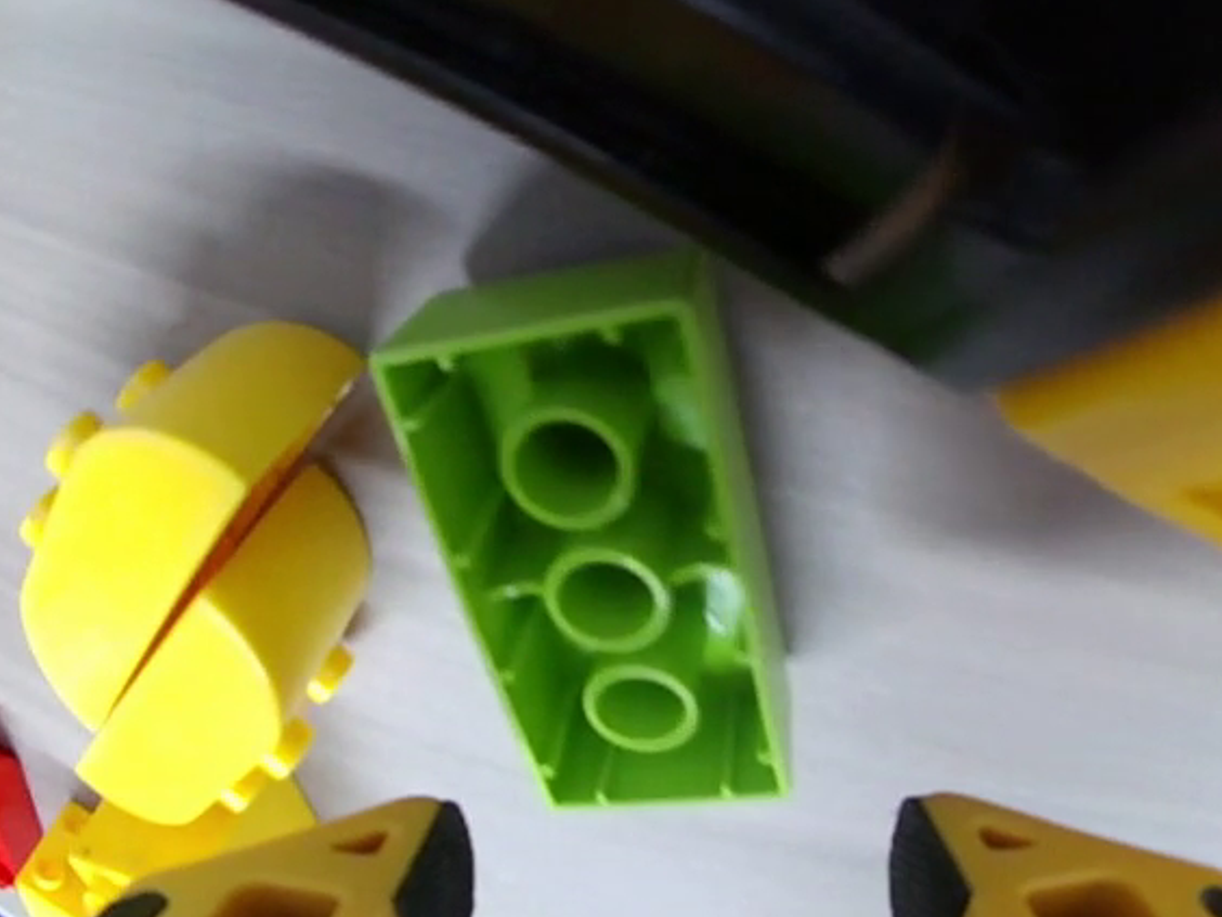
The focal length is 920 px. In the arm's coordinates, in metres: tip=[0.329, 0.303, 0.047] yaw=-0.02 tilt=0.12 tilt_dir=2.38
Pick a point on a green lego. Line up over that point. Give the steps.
Green lego: pixel (560, 410)
Spot straight below the gripper: (727, 760)
Gap right in the image ~ -0.015 m
Gap up in the image ~ 0.046 m
Image right, in the arm's axes = (cos(yaw), sin(yaw)) = (cos(-0.02), sin(-0.02)) = (1.000, -0.020)
Image up, in the arm's axes = (-sin(yaw), cos(yaw)) = (0.020, 1.000)
Move = gap right * image right + gap up * image up = -0.015 * (1.000, -0.020) + 0.046 * (0.020, 1.000) = (-0.014, 0.046) m
Target = tip + move = (0.329, 0.303) + (-0.014, 0.046) = (0.315, 0.349) m
Length of the move = sqrt((-0.014)**2 + 0.046**2) = 0.048 m
Lined up before moving (within 0.02 m)? 0.048 >= 0.02, so no
